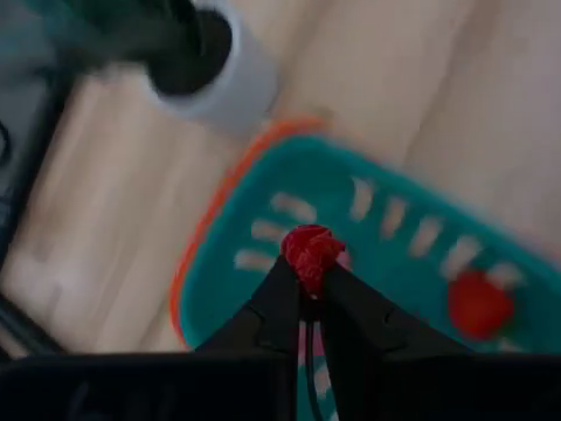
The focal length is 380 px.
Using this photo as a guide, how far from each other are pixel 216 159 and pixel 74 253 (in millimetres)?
203

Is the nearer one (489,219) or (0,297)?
(489,219)

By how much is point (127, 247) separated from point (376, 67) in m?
0.290

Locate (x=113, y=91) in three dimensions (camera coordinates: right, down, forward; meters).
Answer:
(-0.185, -0.132, 0.415)

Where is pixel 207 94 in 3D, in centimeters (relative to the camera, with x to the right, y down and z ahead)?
(-5.4, -8.6, 27.8)

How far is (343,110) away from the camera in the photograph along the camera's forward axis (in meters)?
0.314

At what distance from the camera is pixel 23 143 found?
0.439 meters

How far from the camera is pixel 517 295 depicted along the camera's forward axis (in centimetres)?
23.5

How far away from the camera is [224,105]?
0.293 m

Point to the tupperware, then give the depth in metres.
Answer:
[246,222], 0.267 metres

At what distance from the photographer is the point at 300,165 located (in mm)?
246

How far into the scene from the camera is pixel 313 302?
3.71 inches

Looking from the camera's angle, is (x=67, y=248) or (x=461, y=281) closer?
(x=461, y=281)

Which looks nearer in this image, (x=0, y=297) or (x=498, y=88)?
(x=498, y=88)

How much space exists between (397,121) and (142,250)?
0.268 meters

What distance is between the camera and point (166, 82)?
291mm

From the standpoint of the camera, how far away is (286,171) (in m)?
0.250

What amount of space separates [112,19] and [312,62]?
6.72 inches
